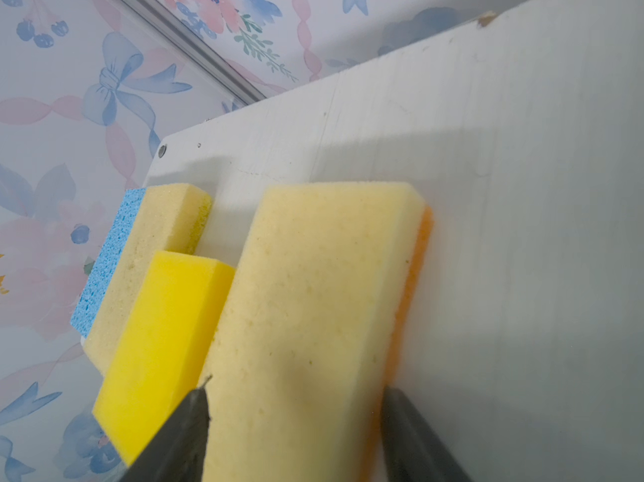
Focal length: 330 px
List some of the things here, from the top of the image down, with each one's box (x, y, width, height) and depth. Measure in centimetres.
- yellow sponge: [84, 184, 128, 191], 20.7 cm
- blue sponge: [70, 189, 76, 148], 27.2 cm
- yellow sponge: [93, 251, 142, 214], 15.3 cm

